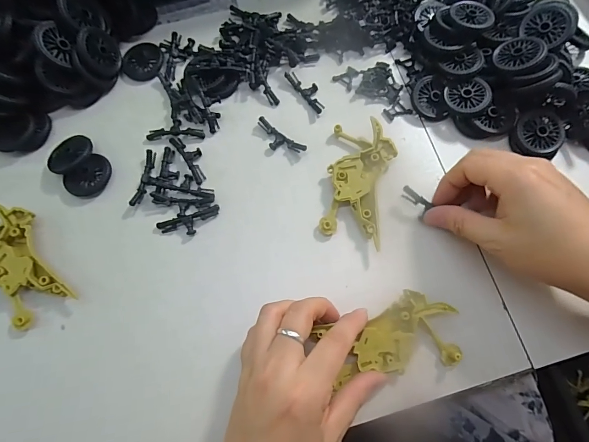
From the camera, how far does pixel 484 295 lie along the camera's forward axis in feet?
0.81

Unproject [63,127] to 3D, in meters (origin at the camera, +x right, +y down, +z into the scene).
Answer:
(-0.199, -0.081, 0.311)

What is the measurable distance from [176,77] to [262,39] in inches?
3.36

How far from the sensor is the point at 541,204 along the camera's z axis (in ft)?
0.64

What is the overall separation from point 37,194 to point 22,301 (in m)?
0.09

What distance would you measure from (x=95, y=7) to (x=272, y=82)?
16.5 centimetres

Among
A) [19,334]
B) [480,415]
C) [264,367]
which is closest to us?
[264,367]

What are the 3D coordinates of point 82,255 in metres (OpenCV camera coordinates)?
(-0.159, 0.026, 0.269)

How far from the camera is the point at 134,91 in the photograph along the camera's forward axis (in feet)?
1.04

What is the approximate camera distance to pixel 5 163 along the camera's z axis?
0.31 meters

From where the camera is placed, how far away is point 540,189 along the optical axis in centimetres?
19.6

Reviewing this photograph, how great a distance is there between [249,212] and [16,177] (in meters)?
0.20

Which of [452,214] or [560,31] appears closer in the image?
[452,214]

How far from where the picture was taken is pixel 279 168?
11.41 inches

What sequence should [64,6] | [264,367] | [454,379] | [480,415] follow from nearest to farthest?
[264,367] → [454,379] → [64,6] → [480,415]

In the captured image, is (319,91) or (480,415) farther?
(480,415)

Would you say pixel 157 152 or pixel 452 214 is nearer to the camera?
pixel 452 214

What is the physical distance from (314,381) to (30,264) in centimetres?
22.8

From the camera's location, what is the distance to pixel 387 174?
0.28 meters

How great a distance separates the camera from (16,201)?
0.944ft

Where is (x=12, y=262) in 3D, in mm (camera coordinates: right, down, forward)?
(-207, 31, 267)

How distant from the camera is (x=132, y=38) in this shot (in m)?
0.34

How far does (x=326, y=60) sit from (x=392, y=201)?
14.6 centimetres
